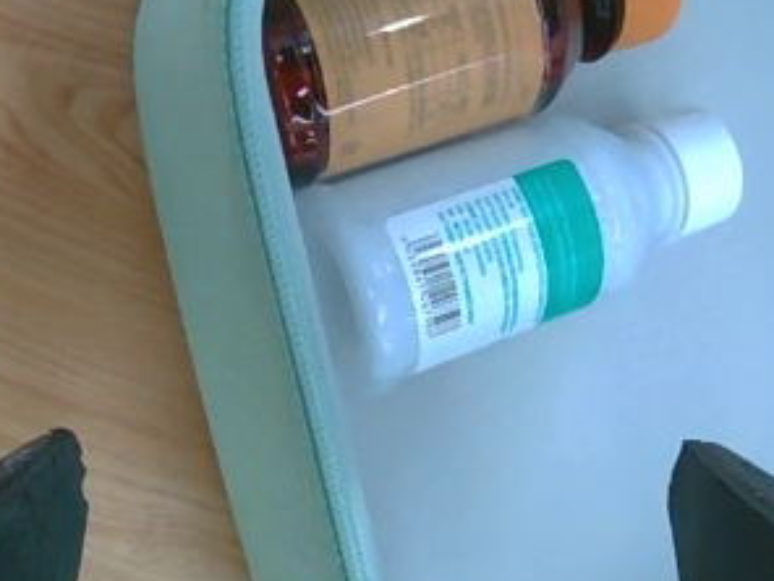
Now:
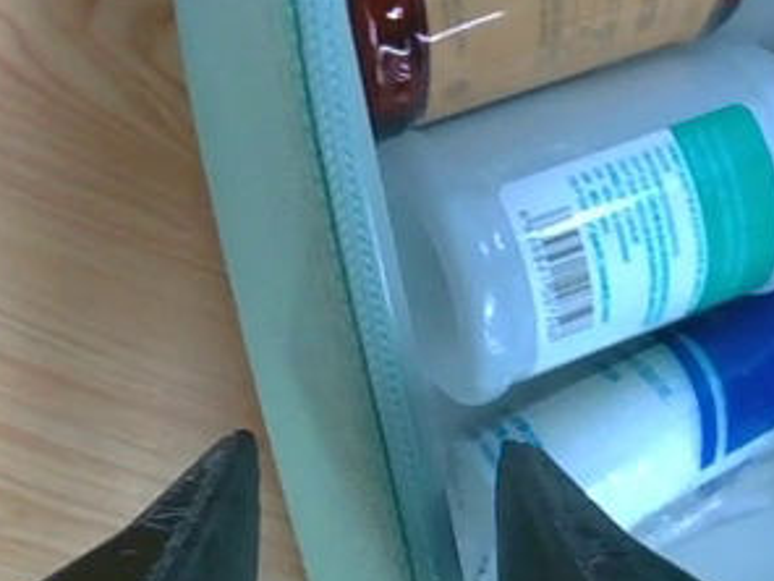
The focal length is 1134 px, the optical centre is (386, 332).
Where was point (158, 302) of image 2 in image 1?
[121, 331]
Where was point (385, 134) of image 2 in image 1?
[299, 183]
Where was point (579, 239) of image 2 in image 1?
[446, 258]
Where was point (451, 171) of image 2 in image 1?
[349, 211]
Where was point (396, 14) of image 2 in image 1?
[303, 92]
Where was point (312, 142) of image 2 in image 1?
[243, 167]
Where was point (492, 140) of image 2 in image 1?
[379, 188]
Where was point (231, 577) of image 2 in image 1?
on the gripper
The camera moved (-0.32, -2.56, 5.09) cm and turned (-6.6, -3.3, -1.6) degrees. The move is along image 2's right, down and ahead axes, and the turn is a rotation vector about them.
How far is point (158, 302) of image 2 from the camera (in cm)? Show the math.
Same point in image 1: (121, 331)
Lens distortion: small
Corrected for the turn = (121, 331) rotated by (6.6, 3.3, 1.6) degrees = (189, 194)
Disparity in y = 194 - 302 = -108 px
Pixels from centre = 194 - 332 = -138 px
Depth = (focal length · move down - pixels from centre · move ahead) / disparity = (1134 · (-2.56) - (-138) · 5.09) / (-108) = (-2903.04 - (-702.42)) / (-108) = -2200.62 / (-108) = 20.4 cm
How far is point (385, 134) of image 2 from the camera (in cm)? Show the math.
Same point in image 1: (299, 183)
Lens distortion: small
Corrected for the turn = (299, 183) rotated by (6.6, 3.3, 1.6) degrees = (369, 47)
Disparity in y = 47 - 134 = -87 px
Pixels from centre = 47 - 332 = -285 px
Depth = (focal length · move down - pixels from centre · move ahead) / disparity = (1134 · (-2.56) - (-285) · 5.09) / (-87) = (-2903.04 - (-1450.65)) / (-87) = -1452.39 / (-87) = 16.7 cm
